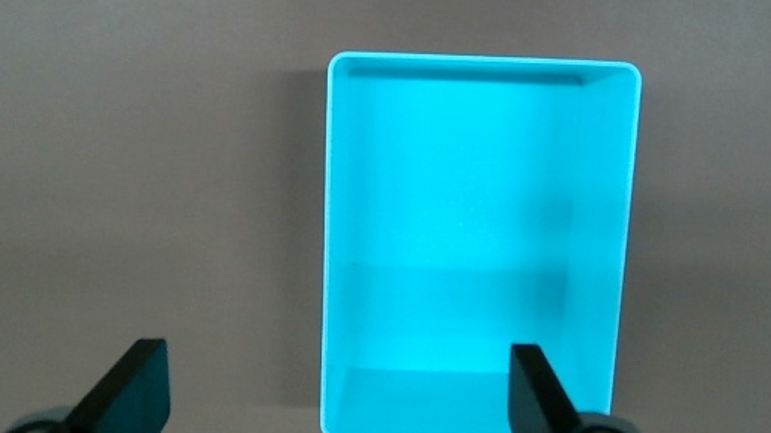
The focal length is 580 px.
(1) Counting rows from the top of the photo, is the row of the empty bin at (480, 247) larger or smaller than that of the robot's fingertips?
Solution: Smaller
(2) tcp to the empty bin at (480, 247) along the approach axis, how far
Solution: 39.2 cm
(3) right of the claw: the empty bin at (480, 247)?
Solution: Yep
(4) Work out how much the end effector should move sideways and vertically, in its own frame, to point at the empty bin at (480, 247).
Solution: Right: 10.9 cm, then down: 8.7 cm
